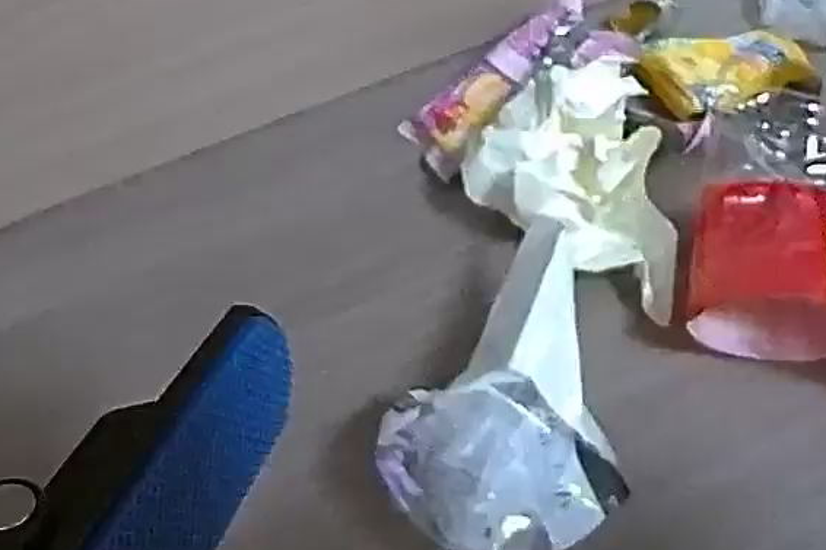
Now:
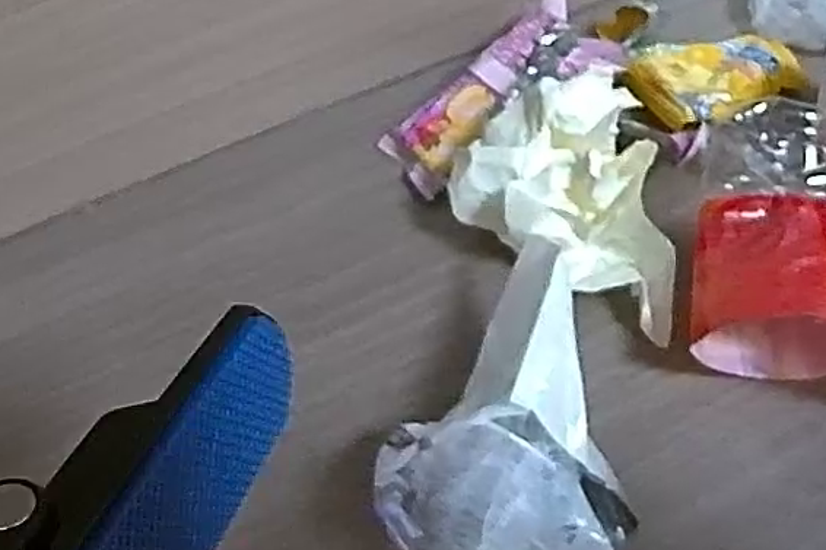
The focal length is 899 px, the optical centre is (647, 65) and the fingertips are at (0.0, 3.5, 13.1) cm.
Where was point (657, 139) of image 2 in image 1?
[662, 126]
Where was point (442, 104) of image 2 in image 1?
[460, 91]
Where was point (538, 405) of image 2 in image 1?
[536, 374]
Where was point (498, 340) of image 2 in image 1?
[502, 315]
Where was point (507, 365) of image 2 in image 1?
[508, 337]
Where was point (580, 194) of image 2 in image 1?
[585, 177]
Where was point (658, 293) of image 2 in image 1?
[660, 274]
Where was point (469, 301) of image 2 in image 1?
[480, 279]
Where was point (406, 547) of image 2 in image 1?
[406, 505]
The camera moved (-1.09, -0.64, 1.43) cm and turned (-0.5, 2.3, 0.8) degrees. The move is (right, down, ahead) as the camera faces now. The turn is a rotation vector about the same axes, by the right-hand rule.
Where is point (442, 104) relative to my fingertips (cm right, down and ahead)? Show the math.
Match in image 1: (460, 91)
Lens distortion: too large to triangulate
Estimated depth ~ 38.0 cm
Right of the camera = (x - centre x) * depth / focal length = (442 - 647) * 38.0 / 899 = -8.7 cm
Down from the camera = (y - centre y) * depth / focal length = (104 - 65) * 38.0 / 899 = 1.6 cm
Offset = (right, down, depth) - fingertips = (-8.7, 1.6, 38.0) - (0.0, 3.5, 13.1) = (-8.7, -1.9, 24.9) cm
Would closing now pinch that exact spot? no
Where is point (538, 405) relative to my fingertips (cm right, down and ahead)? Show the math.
Match in image 1: (536, 374)
Lens distortion: too large to triangulate
Estimated depth ~ 25.5 cm
Right of the camera ~ -3.3 cm
Down from the camera ~ 10.2 cm
Offset = (right, down, depth) - fingertips = (-3.3, 10.2, 25.5) - (0.0, 3.5, 13.1) = (-3.3, 6.7, 12.4) cm
Would closing now pinch that exact spot? no
